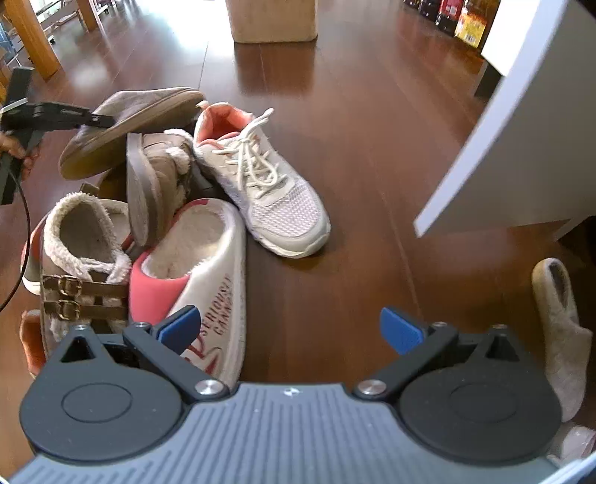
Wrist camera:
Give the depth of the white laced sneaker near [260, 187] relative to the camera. approx. 29.8cm
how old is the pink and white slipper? can't tell its age from a photo
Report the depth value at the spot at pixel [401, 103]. approx. 45.9cm
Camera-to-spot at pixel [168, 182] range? approx. 24.4cm
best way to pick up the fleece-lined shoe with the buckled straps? pinch its side wall gently, avoiding the buckles
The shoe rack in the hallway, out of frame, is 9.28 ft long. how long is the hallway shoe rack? 9.28 ft
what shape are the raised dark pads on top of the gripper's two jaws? round, like flat discs
